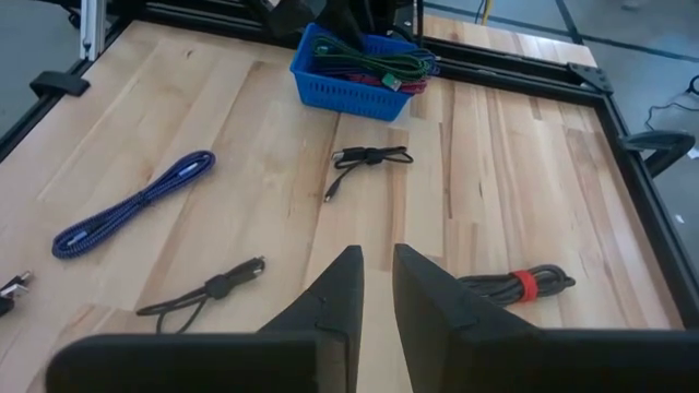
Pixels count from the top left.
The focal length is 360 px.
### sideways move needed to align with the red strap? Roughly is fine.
Right 16 centimeters.

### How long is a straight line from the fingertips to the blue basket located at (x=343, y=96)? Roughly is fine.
About 37 centimeters.

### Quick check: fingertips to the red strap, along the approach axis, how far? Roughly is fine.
About 20 centimeters.

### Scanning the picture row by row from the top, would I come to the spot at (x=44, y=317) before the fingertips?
No.

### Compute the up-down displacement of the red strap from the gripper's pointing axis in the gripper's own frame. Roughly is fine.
Down 13 centimeters.

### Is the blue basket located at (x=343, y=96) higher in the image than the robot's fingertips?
Yes.

